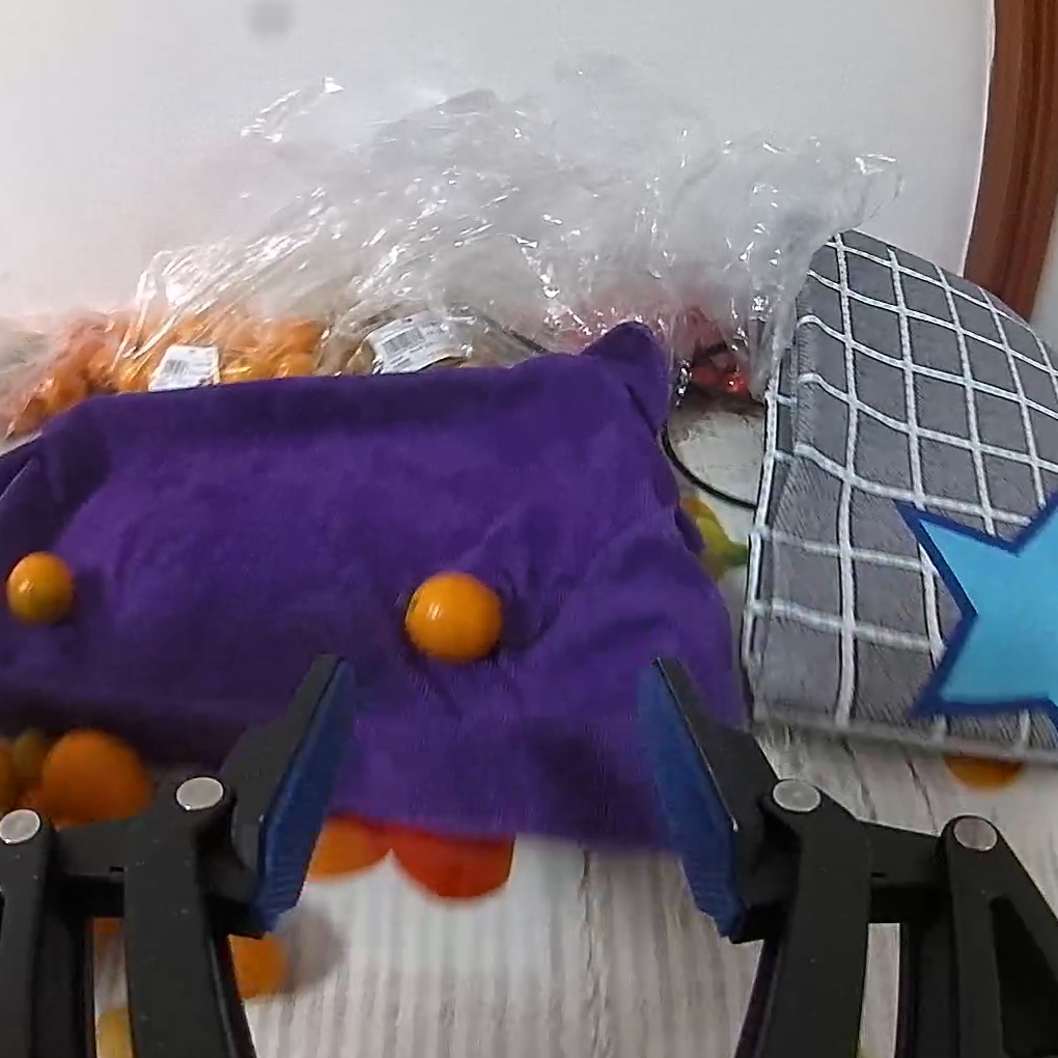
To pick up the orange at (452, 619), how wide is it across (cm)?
3.4cm

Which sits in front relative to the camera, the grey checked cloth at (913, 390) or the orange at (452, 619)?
The orange

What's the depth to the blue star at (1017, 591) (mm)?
207mm

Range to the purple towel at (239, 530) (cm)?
29.3cm

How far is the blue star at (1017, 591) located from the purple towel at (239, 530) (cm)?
36.1cm

